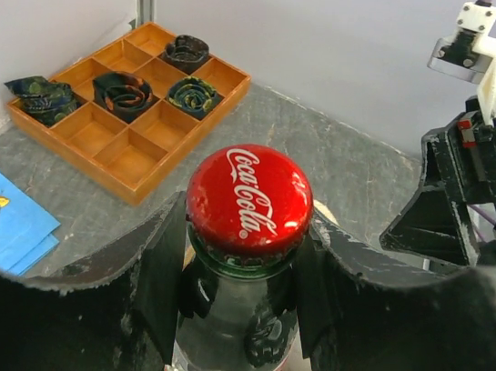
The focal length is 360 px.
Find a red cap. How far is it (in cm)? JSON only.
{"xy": [248, 193], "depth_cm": 10.0}
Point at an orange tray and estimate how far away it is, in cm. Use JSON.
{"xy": [126, 157], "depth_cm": 58.5}
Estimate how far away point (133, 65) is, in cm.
70.8
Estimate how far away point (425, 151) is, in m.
0.246
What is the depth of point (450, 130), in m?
0.238
